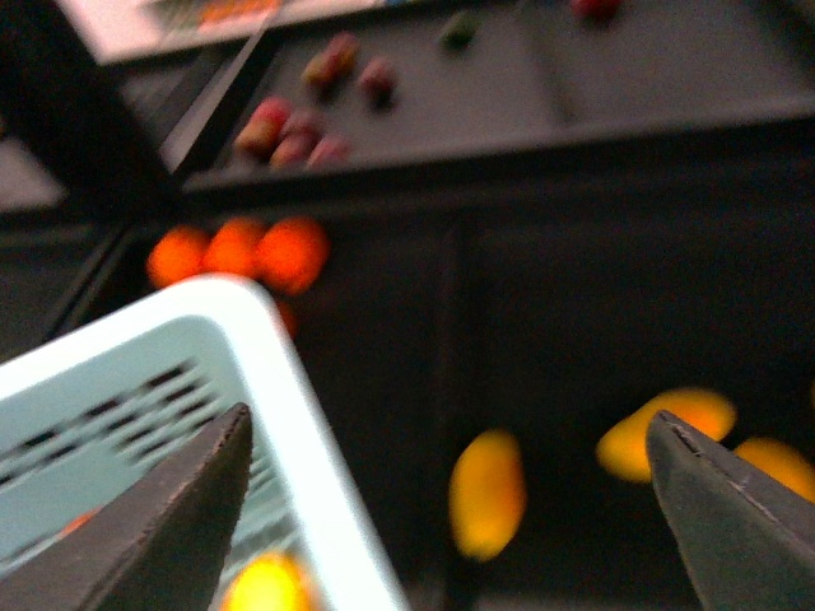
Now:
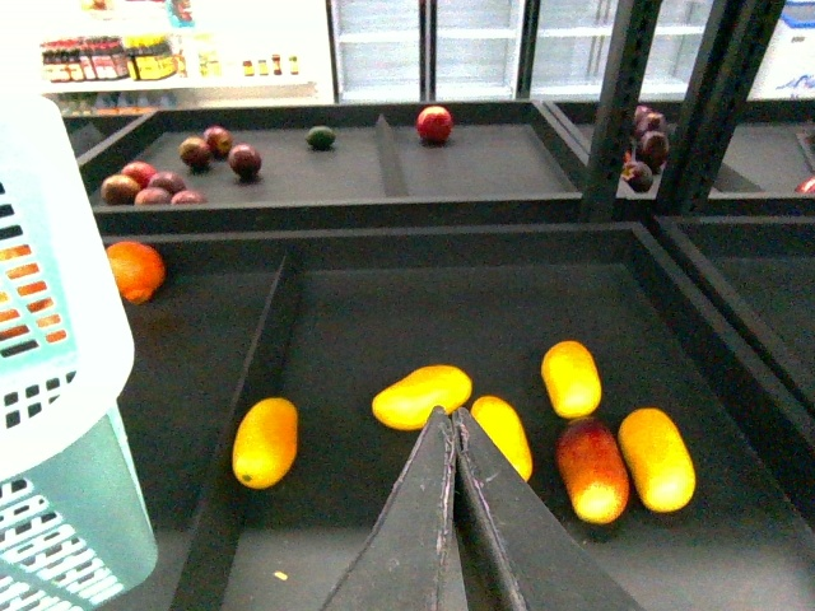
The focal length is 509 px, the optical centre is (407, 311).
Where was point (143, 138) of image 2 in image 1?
[259, 63]
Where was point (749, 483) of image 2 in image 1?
out of view
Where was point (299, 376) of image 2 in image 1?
[499, 388]
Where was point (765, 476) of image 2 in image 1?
out of view
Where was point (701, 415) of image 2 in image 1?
out of view
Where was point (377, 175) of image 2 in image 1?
[534, 81]
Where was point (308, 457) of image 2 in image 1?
[532, 504]
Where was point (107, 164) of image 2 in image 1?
[229, 107]
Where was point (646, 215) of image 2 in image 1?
out of view
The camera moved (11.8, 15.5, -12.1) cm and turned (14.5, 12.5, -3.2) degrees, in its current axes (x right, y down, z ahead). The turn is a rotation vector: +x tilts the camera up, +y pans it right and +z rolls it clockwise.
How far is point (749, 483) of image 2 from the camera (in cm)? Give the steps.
Match in image 1: out of view, so can't triangulate
Depth ≈ 53.6 cm
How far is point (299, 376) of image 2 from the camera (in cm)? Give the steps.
Match in image 1: (499, 388)
Lens distortion: small
Corrected for the turn = (499, 388) rotated by (-14.5, -12.5, 3.2) degrees = (381, 529)
Parallax in y = 529 − 376 = 153 px
Pixels from centre = 529 − 311 = 218 px
Depth = (focal length × move down − pixels from centre × move ahead) ÷ parallax = (509 × 15.5 − 218 × (-12.1)) ÷ 153 = (7889.5 − (-2637.8)) ÷ 153 = 10527.3 ÷ 153 = 68.8 cm
